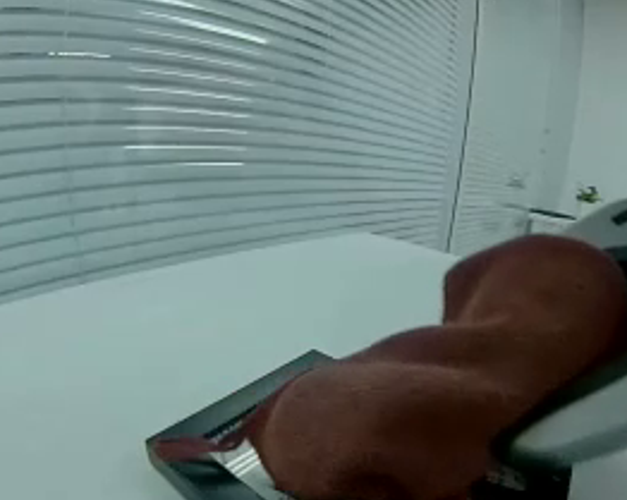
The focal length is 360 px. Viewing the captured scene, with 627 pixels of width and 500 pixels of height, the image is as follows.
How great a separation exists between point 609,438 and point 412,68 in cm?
81.6

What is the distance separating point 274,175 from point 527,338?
1.627ft

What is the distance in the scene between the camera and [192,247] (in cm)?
48.4

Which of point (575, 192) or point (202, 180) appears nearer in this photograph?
point (202, 180)

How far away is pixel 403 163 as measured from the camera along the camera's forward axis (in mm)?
810

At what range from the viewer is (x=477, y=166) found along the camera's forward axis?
1.089m

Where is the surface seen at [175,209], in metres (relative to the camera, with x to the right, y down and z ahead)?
(-0.175, -0.056, 0.458)

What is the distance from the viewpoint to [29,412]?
167mm

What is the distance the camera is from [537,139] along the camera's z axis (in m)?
1.596

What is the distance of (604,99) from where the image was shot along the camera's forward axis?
89.29 inches

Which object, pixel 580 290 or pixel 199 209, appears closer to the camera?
pixel 580 290

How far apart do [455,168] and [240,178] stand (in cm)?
69.8

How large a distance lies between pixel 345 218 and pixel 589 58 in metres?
2.936

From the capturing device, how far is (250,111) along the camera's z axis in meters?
0.510

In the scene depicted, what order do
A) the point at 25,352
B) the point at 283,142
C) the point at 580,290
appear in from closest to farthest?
the point at 580,290, the point at 25,352, the point at 283,142

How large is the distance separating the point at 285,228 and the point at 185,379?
0.407 meters

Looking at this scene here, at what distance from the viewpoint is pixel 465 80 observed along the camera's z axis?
0.917 m

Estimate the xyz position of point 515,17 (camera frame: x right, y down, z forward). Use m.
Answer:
(0.664, -0.830, 1.087)

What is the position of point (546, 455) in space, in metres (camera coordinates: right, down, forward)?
(0.076, 0.064, 0.091)

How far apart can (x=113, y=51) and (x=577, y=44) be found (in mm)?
2975

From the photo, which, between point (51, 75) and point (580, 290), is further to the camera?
point (51, 75)

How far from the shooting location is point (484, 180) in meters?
1.159

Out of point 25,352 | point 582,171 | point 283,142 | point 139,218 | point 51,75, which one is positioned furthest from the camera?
point 582,171
